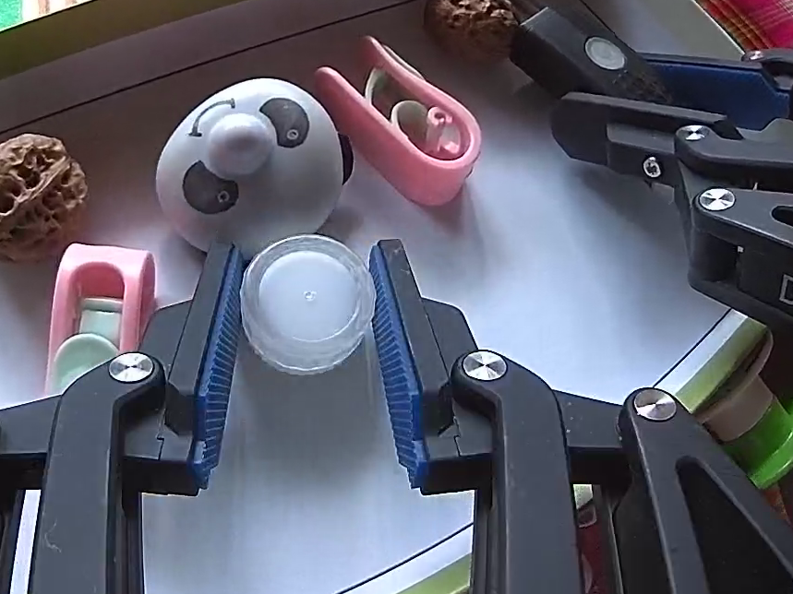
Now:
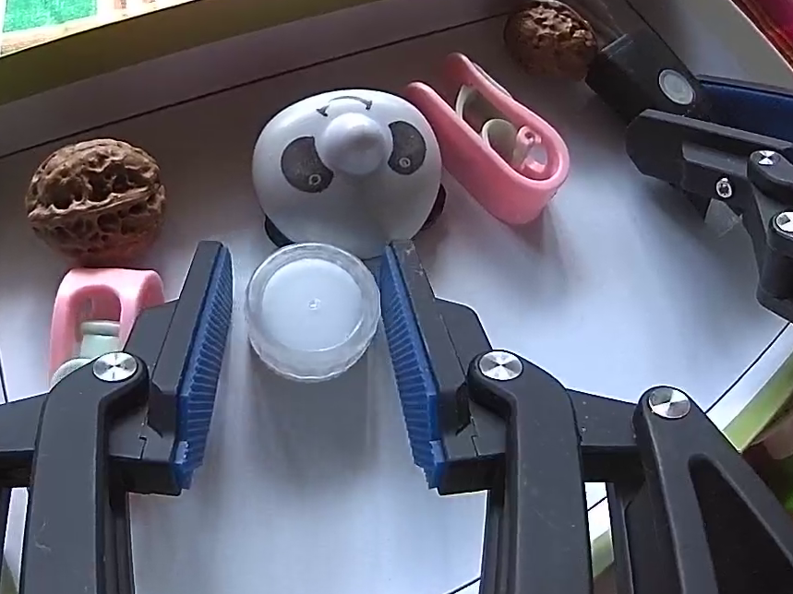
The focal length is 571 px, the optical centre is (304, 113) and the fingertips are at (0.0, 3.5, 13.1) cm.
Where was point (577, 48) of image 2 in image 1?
[494, 27]
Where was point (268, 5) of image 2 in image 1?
out of view
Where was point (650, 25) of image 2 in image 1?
[583, 1]
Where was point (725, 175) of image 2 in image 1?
[651, 154]
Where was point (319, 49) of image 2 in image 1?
[237, 38]
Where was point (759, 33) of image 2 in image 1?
[694, 4]
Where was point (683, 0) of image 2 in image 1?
out of view
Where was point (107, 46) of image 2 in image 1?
[25, 44]
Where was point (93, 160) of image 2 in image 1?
[23, 157]
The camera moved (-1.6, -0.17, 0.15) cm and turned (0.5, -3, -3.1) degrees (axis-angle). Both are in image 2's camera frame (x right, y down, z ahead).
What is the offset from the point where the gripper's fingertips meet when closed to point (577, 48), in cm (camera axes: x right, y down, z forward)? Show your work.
Same point in image 1: (494, 27)
Lens distortion: too large to triangulate
Depth by eye ≈ 15.3 cm
Right of the camera ≈ 8.0 cm
Down from the camera ≈ -1.9 cm
Offset = (right, down, depth) − fingertips = (8.0, -1.9, 15.3) − (0.0, 3.5, 13.1) = (8.0, -5.4, 2.2) cm
Between the fingers? no
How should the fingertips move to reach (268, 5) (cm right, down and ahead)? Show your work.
Same point in image 1: out of view, so can't triangulate
Depth by eye ≈ 14.8 cm
Right of the camera = (x − centre x) × depth ÷ focal length = (268 − 304) × 14.8 ÷ 571 = -0.9 cm
Down from the camera = (y − centre y) × depth ÷ focal length = (5 − 113) × 14.8 ÷ 571 = -2.8 cm
Offset = (right, down, depth) − fingertips = (-0.9, -2.8, 14.8) − (0.0, 3.5, 13.1) = (-0.9, -6.3, 1.7) cm
Between the fingers? no
